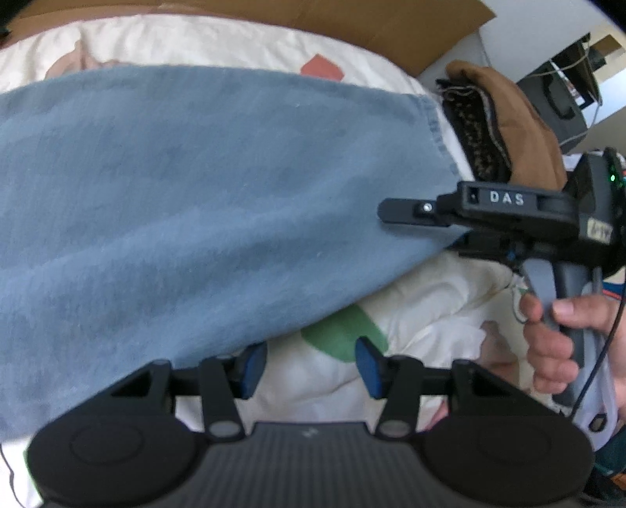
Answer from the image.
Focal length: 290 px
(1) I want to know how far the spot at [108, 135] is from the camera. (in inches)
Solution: 5.1 inches
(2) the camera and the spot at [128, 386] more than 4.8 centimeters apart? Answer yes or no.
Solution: Yes
